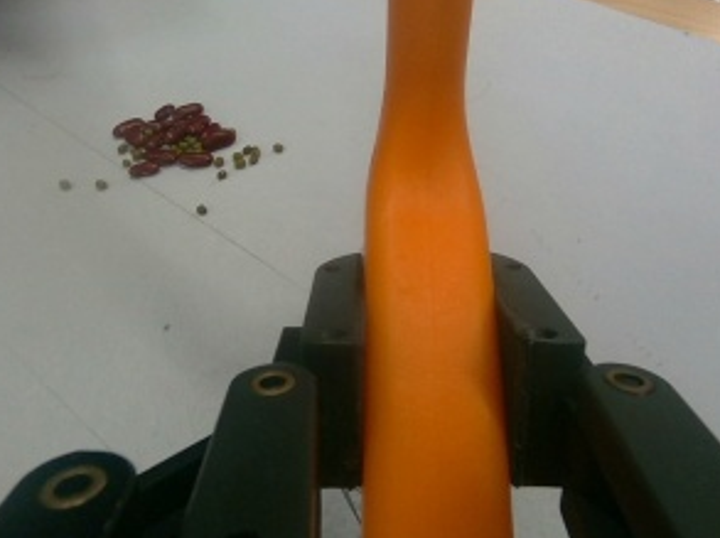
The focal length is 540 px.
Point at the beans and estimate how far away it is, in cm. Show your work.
Pixel: (173, 136)
Edges: (130, 145), (232, 129)
Apparent span = √((232 − 130)² + (145 − 129)²) = 103 px
Physical span ≈ 5.3 cm
Depth = focal length × physical span ÷ apparent span = 540 × 5.3 ÷ 103 = 27.8 cm
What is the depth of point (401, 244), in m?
0.10
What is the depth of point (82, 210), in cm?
25.2
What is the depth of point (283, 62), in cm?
32.3
